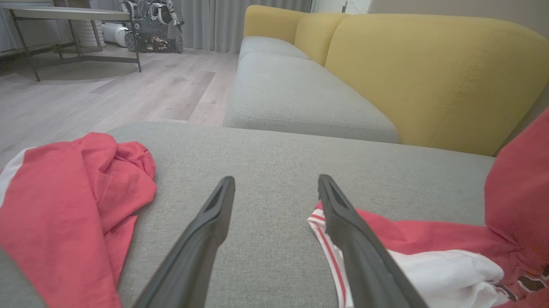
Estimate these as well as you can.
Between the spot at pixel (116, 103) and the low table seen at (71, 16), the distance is 0.75 m.
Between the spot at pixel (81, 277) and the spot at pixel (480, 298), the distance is 0.33 m.
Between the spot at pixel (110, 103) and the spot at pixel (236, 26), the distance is 2.57 m.
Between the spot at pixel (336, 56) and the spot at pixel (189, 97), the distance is 1.05 m.
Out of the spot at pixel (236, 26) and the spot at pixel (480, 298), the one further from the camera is the spot at pixel (236, 26).
